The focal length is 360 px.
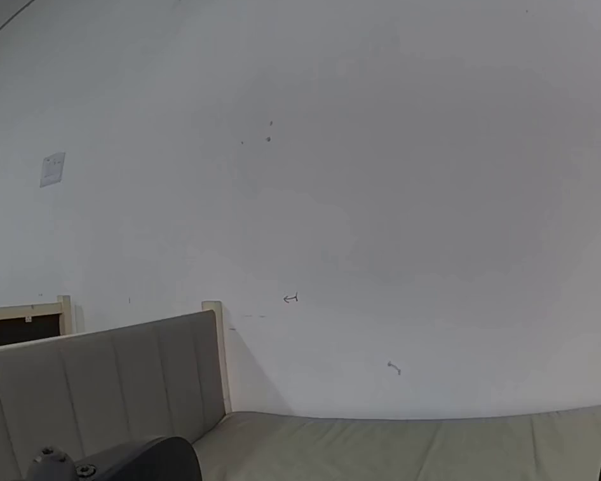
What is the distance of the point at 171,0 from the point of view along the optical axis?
58.33 inches

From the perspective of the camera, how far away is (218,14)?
53.97 inches

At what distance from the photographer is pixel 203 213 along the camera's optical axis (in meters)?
1.282

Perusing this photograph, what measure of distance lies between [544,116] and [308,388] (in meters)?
1.189

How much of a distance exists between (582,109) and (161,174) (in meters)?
1.544

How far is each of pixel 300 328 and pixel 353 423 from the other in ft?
1.123

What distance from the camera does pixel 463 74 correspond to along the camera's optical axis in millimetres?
1033

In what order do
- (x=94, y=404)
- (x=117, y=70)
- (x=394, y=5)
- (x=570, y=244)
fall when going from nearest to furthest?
(x=94, y=404) < (x=570, y=244) < (x=394, y=5) < (x=117, y=70)

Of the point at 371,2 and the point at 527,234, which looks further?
the point at 371,2

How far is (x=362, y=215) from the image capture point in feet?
3.611

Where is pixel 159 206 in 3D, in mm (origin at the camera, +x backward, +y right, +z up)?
(-1350, -551, 133)

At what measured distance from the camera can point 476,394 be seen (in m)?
0.942

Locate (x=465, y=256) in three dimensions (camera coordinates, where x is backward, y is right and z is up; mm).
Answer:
(-990, 486, -45)

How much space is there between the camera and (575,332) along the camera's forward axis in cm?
85.6

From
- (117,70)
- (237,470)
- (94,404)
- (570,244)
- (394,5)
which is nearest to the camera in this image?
(94,404)

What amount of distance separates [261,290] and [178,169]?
568 mm

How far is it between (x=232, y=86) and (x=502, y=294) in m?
1.195

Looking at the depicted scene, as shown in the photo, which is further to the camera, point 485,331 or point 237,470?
point 485,331

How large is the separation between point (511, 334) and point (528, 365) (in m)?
0.117

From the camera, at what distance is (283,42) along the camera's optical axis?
125.0cm

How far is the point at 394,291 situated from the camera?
1051mm

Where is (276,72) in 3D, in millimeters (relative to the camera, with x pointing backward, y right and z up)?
(-1245, -115, 606)

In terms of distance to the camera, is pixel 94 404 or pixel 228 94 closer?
pixel 94 404
